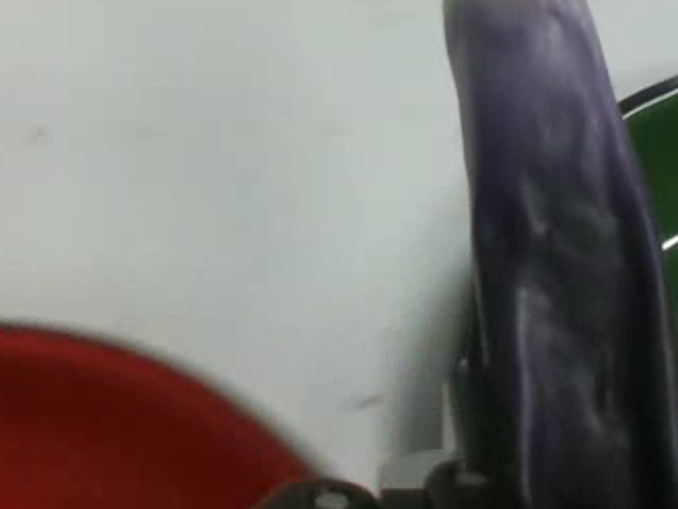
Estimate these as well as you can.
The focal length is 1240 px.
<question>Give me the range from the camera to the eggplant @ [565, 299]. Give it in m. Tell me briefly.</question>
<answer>Close to 0.159 metres.</answer>
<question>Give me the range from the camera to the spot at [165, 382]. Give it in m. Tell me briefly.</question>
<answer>Close to 0.307 metres.</answer>
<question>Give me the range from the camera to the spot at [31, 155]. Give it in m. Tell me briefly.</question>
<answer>Close to 0.370 metres.</answer>
